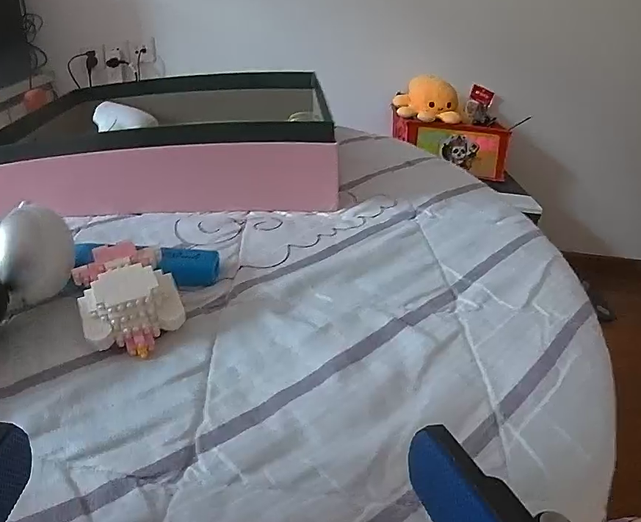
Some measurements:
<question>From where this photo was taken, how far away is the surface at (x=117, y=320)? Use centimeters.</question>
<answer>The depth is 16.3 centimeters.</answer>
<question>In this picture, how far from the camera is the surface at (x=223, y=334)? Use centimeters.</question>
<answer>It's about 18.1 centimeters away.</answer>
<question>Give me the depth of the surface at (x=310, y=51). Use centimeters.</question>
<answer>125.3 centimeters, roughly.</answer>
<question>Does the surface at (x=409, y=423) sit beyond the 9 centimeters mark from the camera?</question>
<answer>Yes.</answer>
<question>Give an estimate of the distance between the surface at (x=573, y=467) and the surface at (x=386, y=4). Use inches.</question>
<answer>Around 53.0 inches.</answer>
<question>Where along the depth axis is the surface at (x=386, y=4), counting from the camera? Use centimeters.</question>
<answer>About 118.5 centimeters from the camera.</answer>
